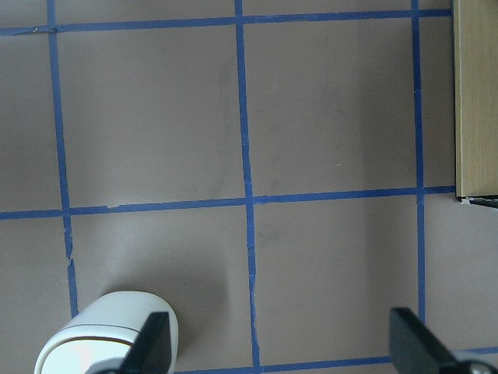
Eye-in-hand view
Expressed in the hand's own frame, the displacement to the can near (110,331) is 6.0in to the left, 4.1in down and 7.5in forward.
